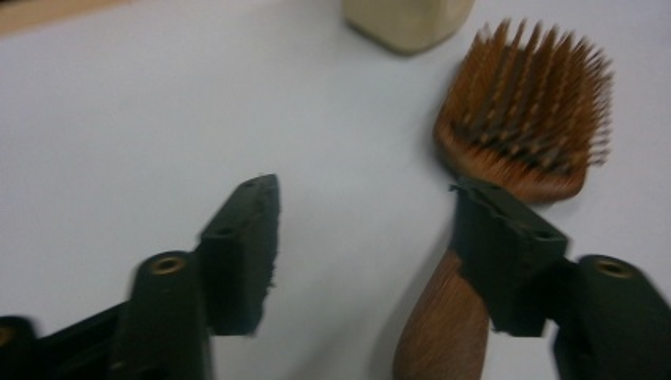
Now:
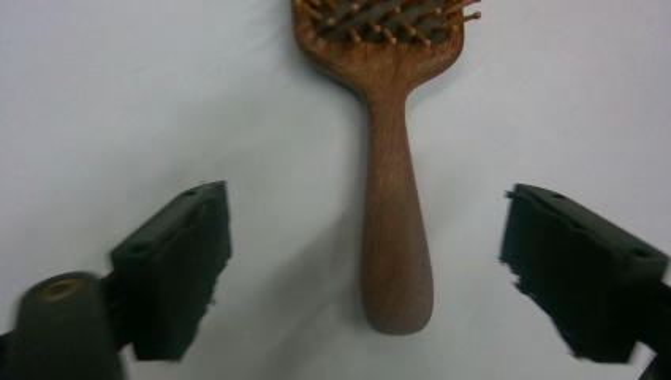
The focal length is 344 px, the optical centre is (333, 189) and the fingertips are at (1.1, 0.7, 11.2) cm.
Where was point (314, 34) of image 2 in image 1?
[449, 129]
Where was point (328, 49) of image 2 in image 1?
[456, 143]
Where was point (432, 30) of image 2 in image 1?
[554, 163]
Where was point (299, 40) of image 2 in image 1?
[436, 131]
